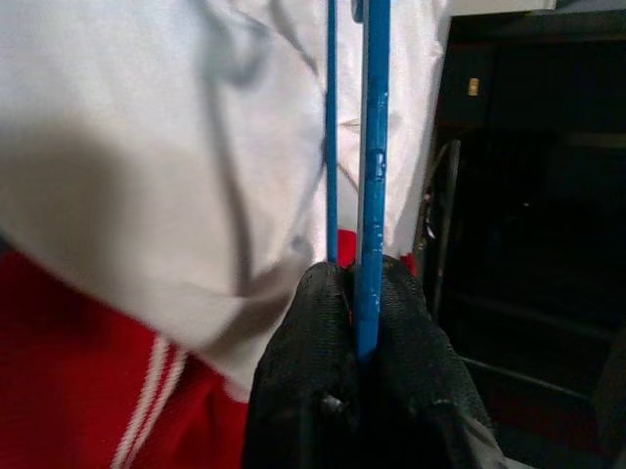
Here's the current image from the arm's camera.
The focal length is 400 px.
What's the camera depth reading for pixel (373, 232)? Answer in millimeters. Number only.
65

What's the camera depth reading for pixel (369, 179)? Answer in millimeters. Number only.
65

What's the camera depth reading for pixel (305, 336)? Answer in millimeters. Number only.
66

What's the camera depth reading for pixel (396, 319)? Answer in millimeters. Number only.
68

What's the camera depth reading for pixel (303, 56)? Answer in millimeters. Number only.
166

What's the camera depth reading for pixel (277, 362)? Answer in millimeters. Number only.
65

